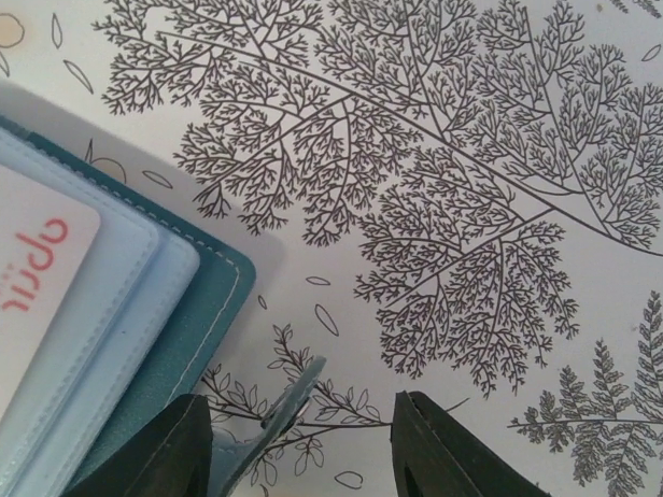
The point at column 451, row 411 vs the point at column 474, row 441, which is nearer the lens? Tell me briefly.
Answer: The point at column 474, row 441 is nearer the lens.
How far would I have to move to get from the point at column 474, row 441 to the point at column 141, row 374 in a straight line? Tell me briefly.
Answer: roughly 6.9 centimetres
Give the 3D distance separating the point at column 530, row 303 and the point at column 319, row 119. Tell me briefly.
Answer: My estimate is 7.2 centimetres.
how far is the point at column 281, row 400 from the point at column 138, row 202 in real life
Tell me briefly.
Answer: Best guess: 5.8 centimetres.
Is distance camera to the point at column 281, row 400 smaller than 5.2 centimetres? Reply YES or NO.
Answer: NO
